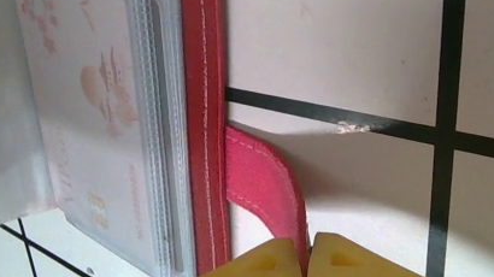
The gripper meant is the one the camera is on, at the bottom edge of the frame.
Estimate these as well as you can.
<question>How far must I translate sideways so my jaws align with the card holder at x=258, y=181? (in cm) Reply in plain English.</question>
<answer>1.1 centimeters to the left, approximately.</answer>
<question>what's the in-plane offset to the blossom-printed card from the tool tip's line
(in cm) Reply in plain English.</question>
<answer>I'd say 6.4 centimeters to the left and 2.9 centimeters up.</answer>
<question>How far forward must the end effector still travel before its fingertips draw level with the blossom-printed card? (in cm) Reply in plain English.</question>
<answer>Around 5.9 centimeters to go.</answer>
